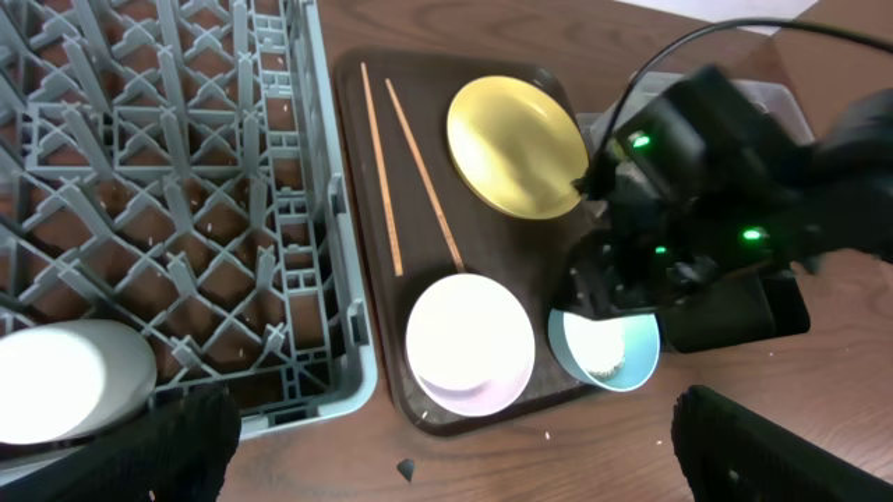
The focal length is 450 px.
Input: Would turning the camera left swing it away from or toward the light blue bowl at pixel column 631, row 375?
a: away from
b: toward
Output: a: away from
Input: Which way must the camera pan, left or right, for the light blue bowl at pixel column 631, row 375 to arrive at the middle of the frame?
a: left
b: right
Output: b: right
